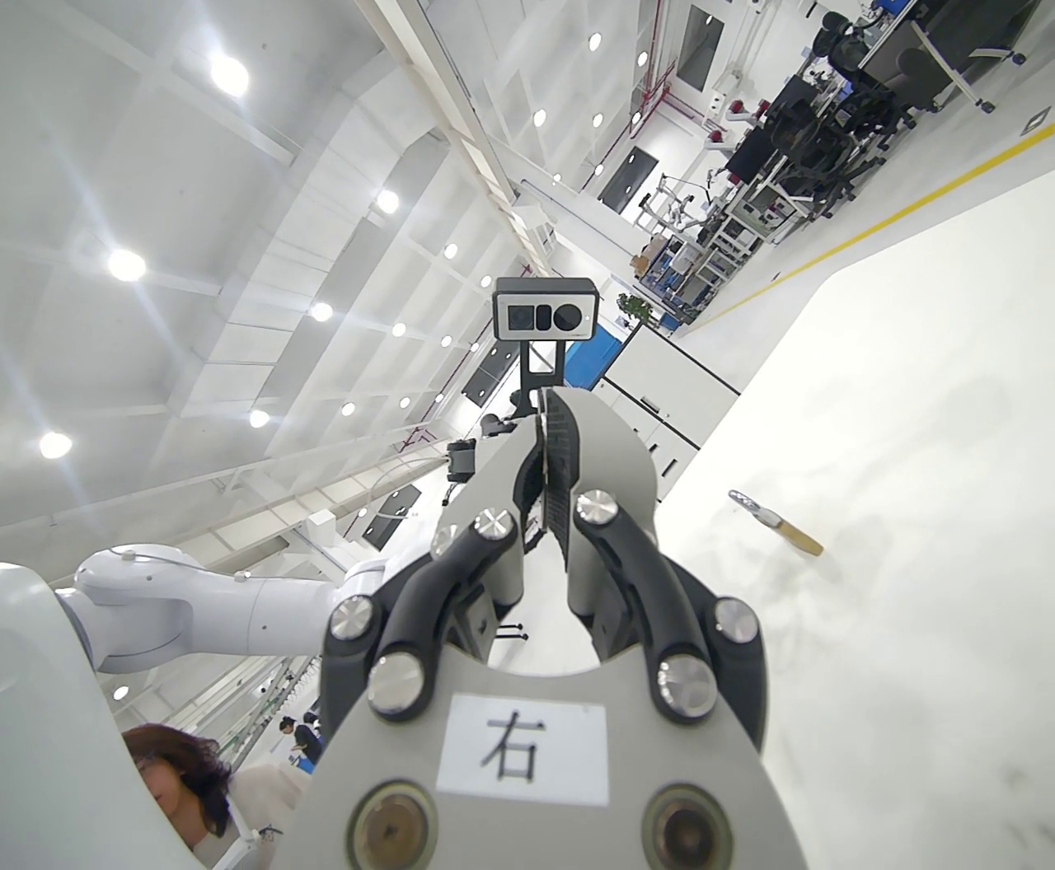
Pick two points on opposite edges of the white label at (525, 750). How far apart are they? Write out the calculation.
True span ≈ 2.4 cm
Edges: (444, 743), (606, 757)
Span in the image = √((606 - 444)² + (757 - 743)²) = 163 px
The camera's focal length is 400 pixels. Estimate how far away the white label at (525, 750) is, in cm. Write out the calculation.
Distance from the camera = focal length · true span / span in the image = 400 · 2.4 / 163 = 5.9 cm
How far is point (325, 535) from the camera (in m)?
5.31
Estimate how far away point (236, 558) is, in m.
4.55
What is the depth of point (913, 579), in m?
0.19
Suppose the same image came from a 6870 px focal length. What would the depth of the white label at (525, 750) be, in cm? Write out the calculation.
Distance from the camera = focal length · true span / span in the image = 6870 · 2.4 / 163 = 101.2 cm
